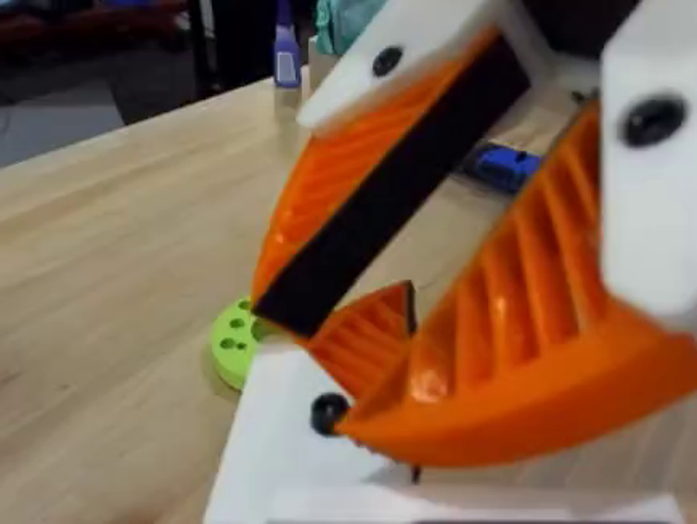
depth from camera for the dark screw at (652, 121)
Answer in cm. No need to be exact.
9 cm
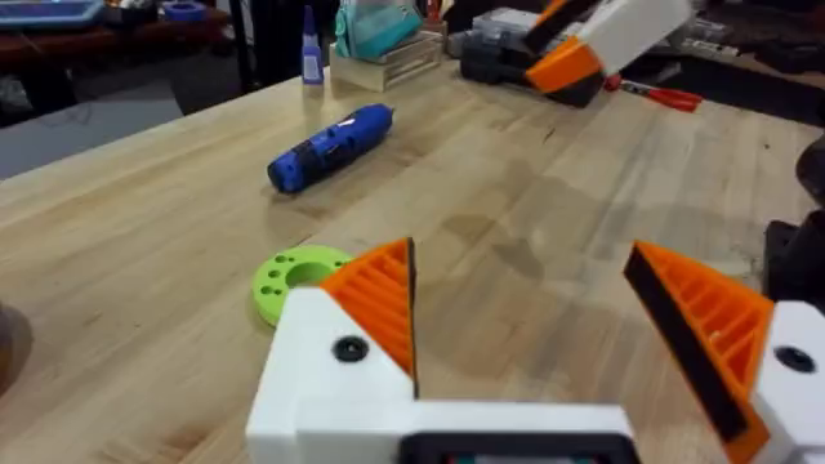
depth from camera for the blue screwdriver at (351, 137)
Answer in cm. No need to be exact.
56 cm
